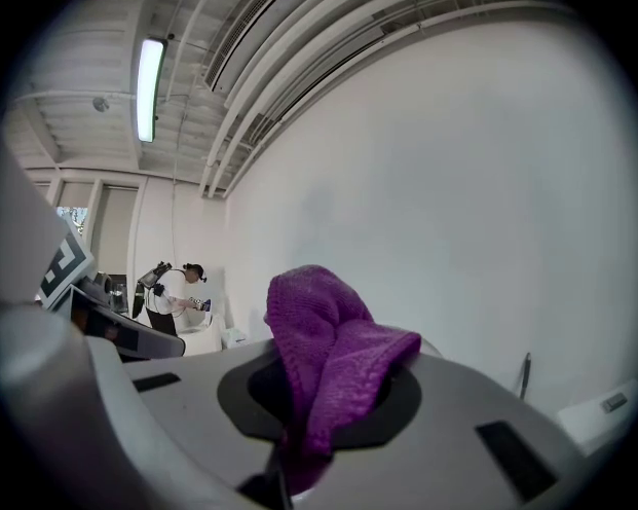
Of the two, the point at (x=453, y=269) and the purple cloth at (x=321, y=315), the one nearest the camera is the purple cloth at (x=321, y=315).
